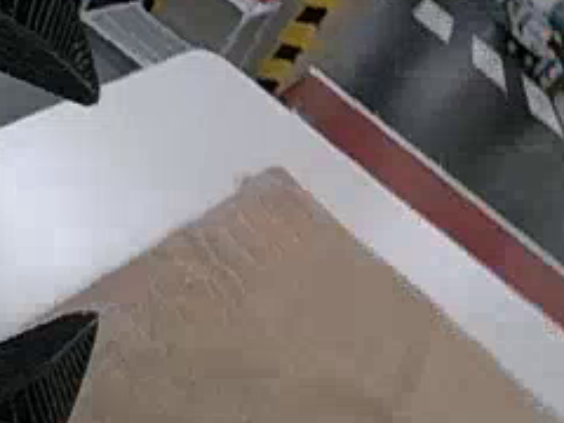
Operator: What's the distance to pixel column 499, row 400 from the camera position?
Robot: approx. 45.2 cm
Operator: If I'm looking through this camera, how far away is pixel column 480, row 66?
Robot: approx. 627.6 cm
Operator: Find the depth of pixel column 410, row 45.
Robot: approx. 496.0 cm
Operator: Is pixel column 215, row 247 at less than 20 cm from the camera? Return a boolean.
Robot: false
